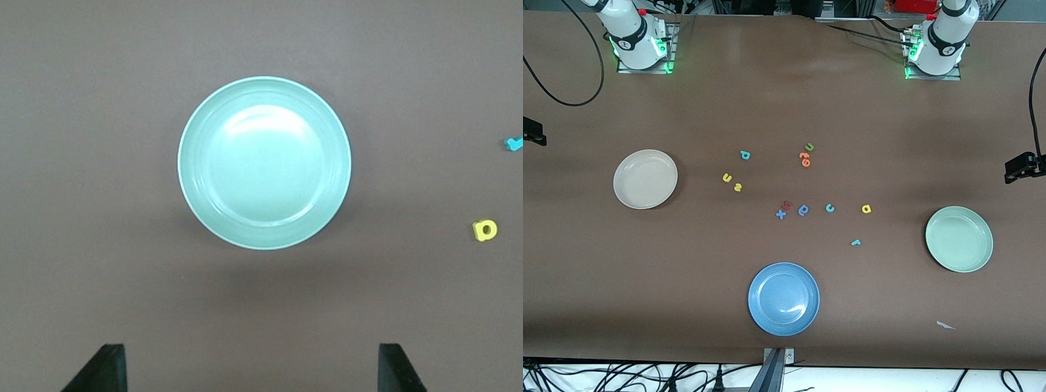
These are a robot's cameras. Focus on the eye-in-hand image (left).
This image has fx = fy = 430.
Prompt: What forward advance puts the fingertips level with the green plate at (x=265, y=162)?
a. 35 cm
b. 17 cm
Response: a

